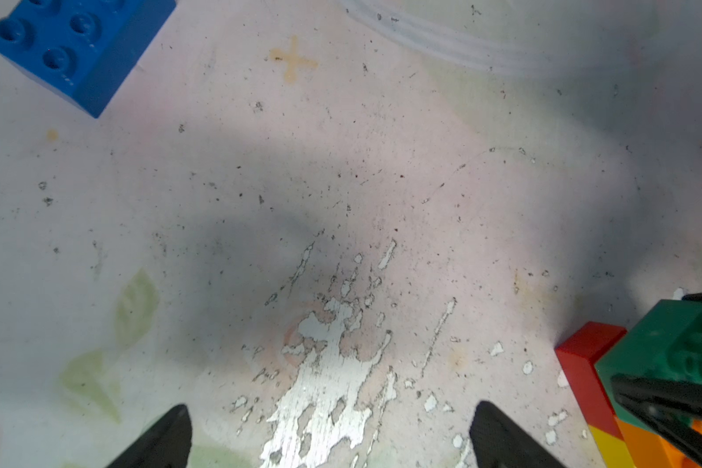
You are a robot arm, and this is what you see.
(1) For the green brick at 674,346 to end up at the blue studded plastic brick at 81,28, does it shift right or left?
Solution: left
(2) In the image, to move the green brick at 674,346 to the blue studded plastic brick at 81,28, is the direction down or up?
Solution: up
